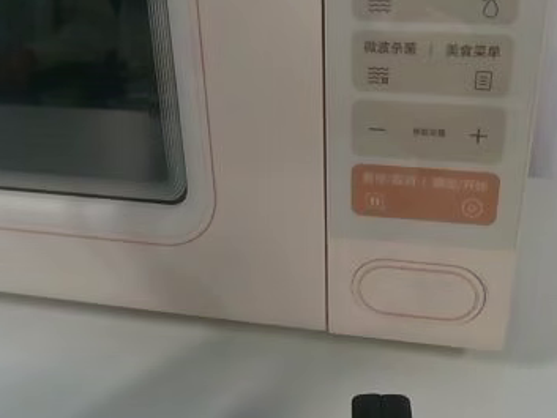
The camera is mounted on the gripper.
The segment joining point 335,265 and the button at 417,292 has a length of 0.037 m.
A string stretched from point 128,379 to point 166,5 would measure 0.163 m.
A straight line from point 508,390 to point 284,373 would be 0.101 m long.
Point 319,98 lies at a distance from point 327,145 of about 0.019 m.
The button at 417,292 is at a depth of 0.264 m.
